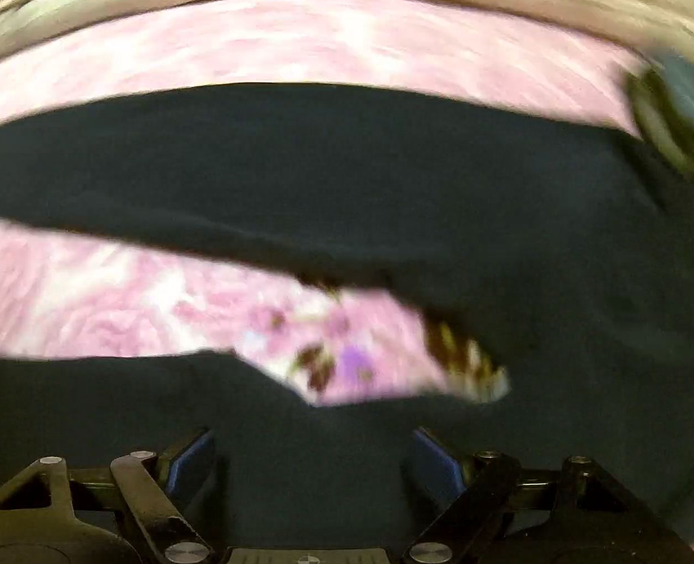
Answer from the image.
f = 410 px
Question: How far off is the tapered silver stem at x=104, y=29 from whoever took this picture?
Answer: Not in this picture

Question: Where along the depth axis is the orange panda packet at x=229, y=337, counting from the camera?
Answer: Not in this picture

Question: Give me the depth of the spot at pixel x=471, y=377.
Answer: 195 mm

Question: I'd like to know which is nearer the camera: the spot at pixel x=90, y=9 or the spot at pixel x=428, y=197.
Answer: The spot at pixel x=428, y=197

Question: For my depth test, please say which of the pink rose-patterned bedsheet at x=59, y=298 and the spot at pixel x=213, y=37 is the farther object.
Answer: The spot at pixel x=213, y=37

